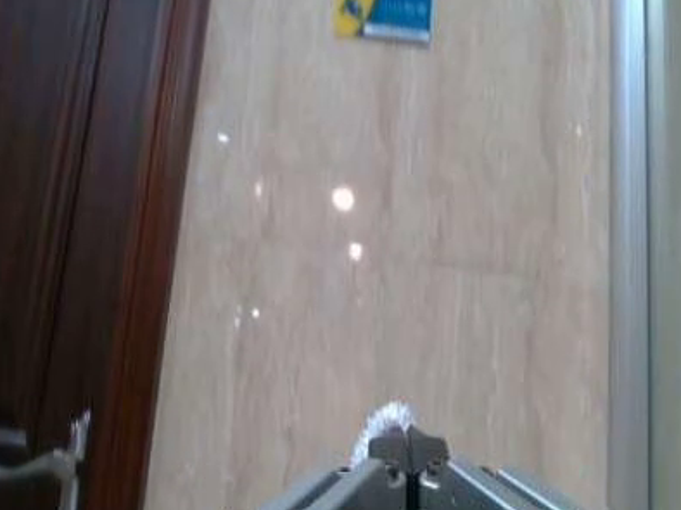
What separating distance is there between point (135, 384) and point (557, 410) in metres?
0.46

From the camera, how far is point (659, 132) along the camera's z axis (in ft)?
2.09

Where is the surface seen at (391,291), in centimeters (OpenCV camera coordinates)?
(5.9, 3.2, 64.1)

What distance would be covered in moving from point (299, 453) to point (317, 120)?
0.969 feet

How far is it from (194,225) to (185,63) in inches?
5.87

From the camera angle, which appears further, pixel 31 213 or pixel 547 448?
pixel 31 213

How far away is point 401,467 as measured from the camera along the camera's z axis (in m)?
0.17

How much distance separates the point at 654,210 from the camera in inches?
24.32

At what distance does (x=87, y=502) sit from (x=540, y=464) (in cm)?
48.8

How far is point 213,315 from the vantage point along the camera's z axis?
64.6 centimetres

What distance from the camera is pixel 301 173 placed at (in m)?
0.67

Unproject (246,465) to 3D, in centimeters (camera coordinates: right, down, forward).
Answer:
(-10.2, 17.3, 61.4)

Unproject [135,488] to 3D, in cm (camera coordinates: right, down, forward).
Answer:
(-21.4, 18.4, 59.7)

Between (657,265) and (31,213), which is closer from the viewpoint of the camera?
(657,265)

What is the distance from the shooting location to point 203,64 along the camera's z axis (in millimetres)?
705

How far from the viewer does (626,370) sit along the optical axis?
0.58 meters

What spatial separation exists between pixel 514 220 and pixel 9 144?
68.5 cm

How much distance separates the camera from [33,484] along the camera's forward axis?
2.333 feet

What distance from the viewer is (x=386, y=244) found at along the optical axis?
652 mm

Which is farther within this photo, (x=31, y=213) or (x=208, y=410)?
(x=31, y=213)

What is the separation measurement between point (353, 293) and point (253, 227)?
0.13 m
